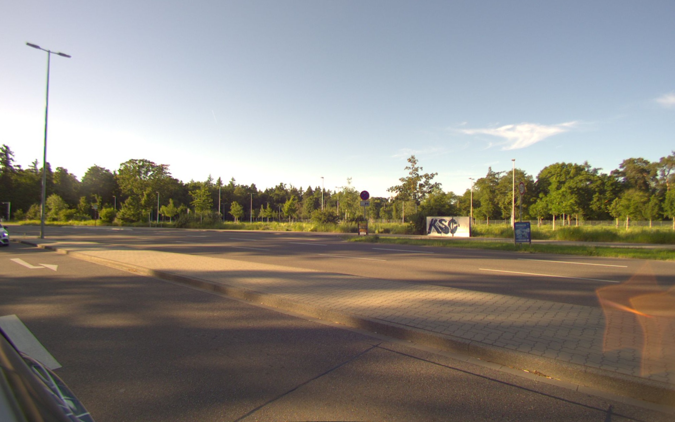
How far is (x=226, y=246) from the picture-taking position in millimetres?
17996

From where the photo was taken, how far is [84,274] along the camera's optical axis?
9.14 metres

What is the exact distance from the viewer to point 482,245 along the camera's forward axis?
1711 cm

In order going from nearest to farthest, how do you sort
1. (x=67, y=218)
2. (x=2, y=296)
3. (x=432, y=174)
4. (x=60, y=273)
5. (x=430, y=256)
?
1. (x=2, y=296)
2. (x=60, y=273)
3. (x=430, y=256)
4. (x=432, y=174)
5. (x=67, y=218)

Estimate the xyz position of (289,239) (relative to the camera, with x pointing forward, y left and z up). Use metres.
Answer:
(24.59, 3.03, -2.01)

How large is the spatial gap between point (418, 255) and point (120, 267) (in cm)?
980

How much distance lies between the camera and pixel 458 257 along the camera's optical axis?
12.3m

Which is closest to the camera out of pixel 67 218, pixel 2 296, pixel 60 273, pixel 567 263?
pixel 2 296

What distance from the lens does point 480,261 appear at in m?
11.1

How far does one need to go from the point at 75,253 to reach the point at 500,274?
588 inches

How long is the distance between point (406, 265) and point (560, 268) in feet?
13.5

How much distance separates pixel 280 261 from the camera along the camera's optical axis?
444 inches

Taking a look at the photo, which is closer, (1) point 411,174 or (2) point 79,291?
(2) point 79,291

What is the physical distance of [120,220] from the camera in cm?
5864

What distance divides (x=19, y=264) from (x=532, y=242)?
19508 millimetres

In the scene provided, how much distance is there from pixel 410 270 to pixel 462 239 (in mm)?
14557

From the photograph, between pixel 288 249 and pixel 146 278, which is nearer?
pixel 146 278

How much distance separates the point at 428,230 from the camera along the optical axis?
26.3 m

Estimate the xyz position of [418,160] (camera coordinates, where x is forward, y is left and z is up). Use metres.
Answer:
(28.35, -6.93, 3.87)

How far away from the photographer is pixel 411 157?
94.3 ft

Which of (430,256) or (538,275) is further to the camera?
(430,256)

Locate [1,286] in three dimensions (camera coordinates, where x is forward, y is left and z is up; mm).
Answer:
(7813, 7356, -1647)

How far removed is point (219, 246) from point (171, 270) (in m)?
9.36
